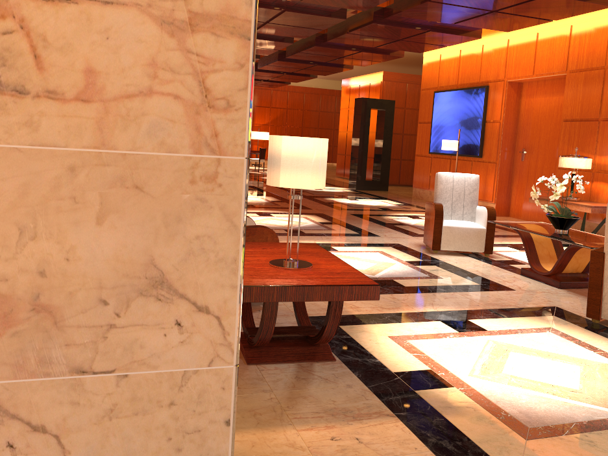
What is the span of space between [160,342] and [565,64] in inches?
384

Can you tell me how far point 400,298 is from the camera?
480 cm

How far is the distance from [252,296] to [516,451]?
1347mm

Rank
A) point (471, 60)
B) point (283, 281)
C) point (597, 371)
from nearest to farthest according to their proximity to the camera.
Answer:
point (283, 281) < point (597, 371) < point (471, 60)

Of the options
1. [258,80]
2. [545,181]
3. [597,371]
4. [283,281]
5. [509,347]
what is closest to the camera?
[283,281]

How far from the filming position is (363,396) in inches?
115

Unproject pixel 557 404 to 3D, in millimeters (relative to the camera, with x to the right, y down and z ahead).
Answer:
(1291, 896, 2973)

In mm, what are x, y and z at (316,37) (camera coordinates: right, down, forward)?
(265, -4104, 12192)

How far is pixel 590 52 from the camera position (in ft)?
29.7

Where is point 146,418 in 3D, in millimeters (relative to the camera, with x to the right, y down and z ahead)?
(-435, 524, 1612)

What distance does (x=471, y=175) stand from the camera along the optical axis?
23.8ft

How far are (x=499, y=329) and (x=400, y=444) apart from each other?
196 centimetres

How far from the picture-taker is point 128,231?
1.51 metres

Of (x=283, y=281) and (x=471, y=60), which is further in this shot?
(x=471, y=60)

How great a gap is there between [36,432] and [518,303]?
13.8 ft

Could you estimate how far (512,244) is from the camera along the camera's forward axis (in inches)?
317

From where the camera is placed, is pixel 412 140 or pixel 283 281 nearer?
pixel 283 281

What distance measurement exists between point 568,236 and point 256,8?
4923mm

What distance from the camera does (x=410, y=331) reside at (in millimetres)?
3966

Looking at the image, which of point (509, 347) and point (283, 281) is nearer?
point (283, 281)

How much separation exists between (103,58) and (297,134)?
25716 millimetres

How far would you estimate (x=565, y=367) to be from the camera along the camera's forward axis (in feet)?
11.5

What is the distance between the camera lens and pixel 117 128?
1.46 metres
